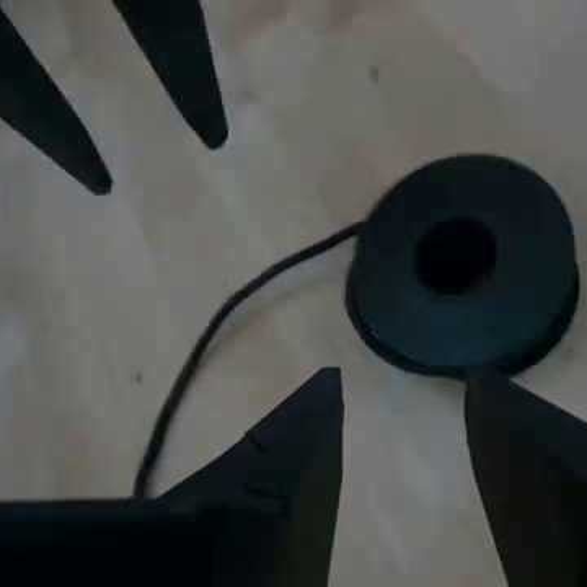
The span of the black round spool from edge to edge is 0.067 m.
From the look of it, the black round spool is 0.164 m from the camera.
